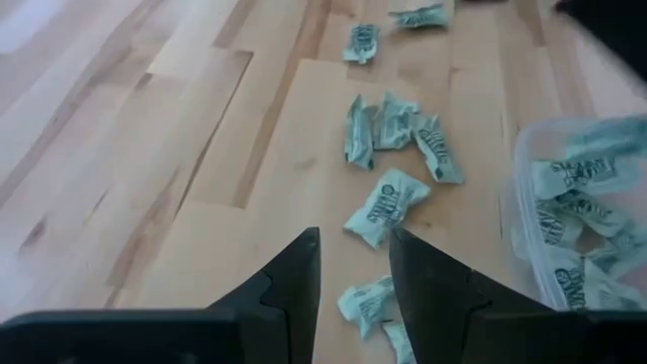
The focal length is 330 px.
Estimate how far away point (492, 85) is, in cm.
27.5
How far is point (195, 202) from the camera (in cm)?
21.9
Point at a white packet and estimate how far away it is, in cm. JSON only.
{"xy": [400, 191], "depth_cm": 21.5}
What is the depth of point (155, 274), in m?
0.19
